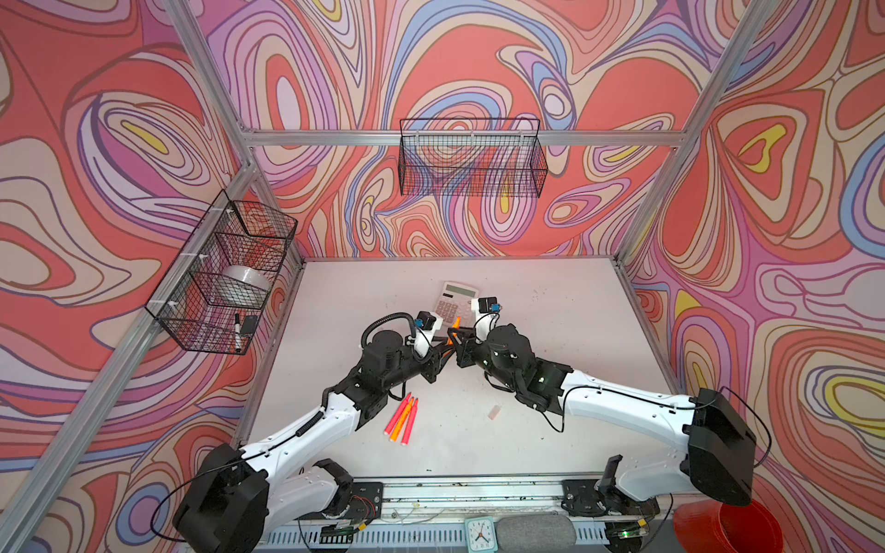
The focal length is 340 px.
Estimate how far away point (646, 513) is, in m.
0.726
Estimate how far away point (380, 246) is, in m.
1.237
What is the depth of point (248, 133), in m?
0.893
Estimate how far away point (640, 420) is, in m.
0.478
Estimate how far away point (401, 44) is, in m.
0.793
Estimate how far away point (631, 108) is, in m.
0.913
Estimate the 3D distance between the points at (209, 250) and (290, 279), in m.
0.476
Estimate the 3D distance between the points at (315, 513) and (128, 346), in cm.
48.6
